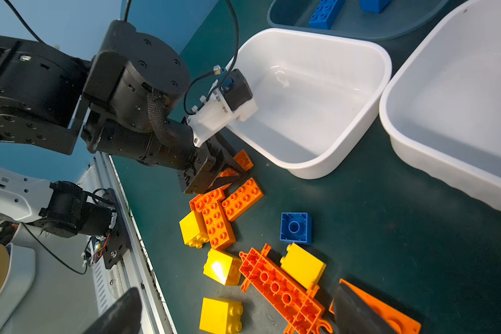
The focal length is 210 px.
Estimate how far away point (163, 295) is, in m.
0.347
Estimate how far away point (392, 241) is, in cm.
21.5
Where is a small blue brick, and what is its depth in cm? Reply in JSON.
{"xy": [318, 21], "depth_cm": 35.1}
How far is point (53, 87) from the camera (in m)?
0.177
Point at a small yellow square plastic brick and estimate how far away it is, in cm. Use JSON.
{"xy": [221, 311], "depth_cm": 25.2}
